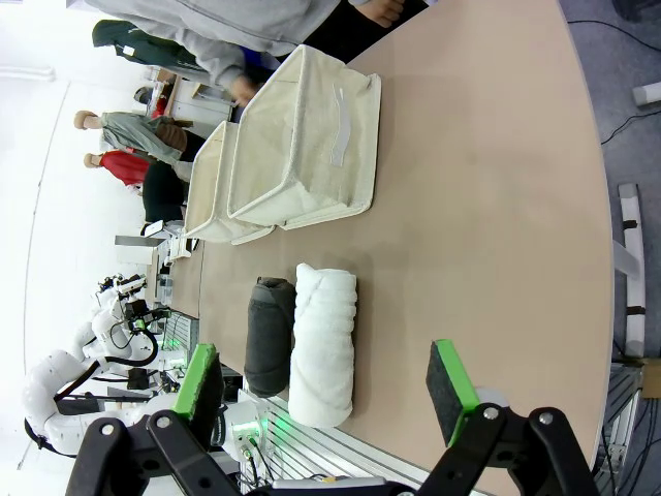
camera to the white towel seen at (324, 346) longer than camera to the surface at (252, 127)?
no

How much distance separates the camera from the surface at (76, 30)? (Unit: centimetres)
approx. 319.4 cm

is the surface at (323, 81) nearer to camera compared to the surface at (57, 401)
yes

